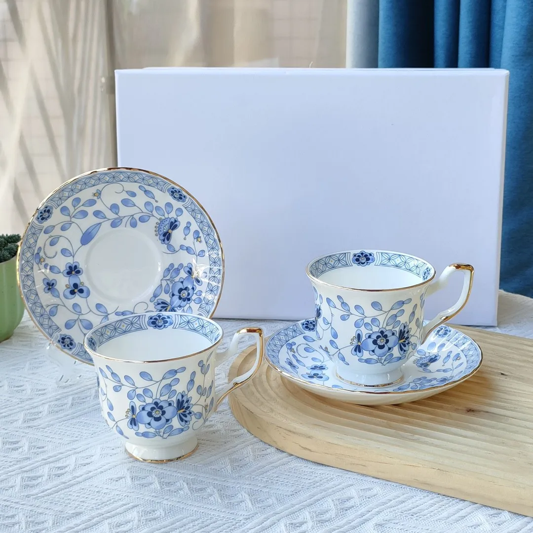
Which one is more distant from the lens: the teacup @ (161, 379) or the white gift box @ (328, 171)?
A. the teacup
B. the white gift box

B.

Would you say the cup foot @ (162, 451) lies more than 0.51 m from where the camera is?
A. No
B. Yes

B.

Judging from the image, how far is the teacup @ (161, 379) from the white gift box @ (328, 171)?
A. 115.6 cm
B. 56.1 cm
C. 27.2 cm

C.

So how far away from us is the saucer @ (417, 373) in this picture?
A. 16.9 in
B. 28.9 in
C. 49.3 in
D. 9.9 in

B.

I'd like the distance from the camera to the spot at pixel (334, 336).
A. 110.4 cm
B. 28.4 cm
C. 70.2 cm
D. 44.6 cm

C.

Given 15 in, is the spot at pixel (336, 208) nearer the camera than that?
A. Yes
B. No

B.

